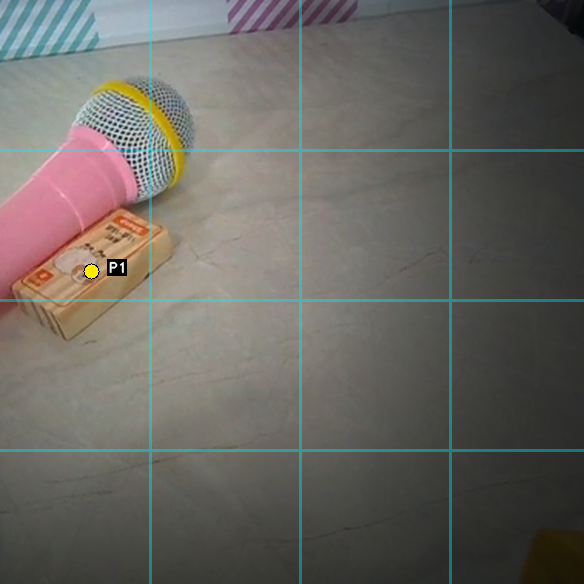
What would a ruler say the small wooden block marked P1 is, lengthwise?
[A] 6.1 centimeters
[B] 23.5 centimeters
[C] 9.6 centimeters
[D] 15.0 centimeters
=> A
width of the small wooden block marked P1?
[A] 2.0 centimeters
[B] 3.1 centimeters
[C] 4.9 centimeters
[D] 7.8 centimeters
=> B
